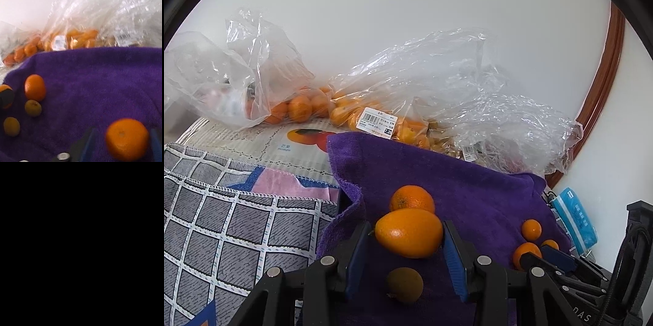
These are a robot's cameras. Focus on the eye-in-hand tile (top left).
Question: Camera distance of the round orange @ (127, 139) (centimeters)? Round it.
Answer: Roughly 10 cm

Question: Camera distance of the spot at pixel (105, 85) (centimeters)? Round it.
Answer: Roughly 20 cm

Question: Camera distance of the purple towel @ (111, 81) (centimeters)? Round it.
Answer: Roughly 20 cm

Question: Camera distance of the spot at pixel (33, 117) (centimeters)? Round it.
Answer: Roughly 19 cm

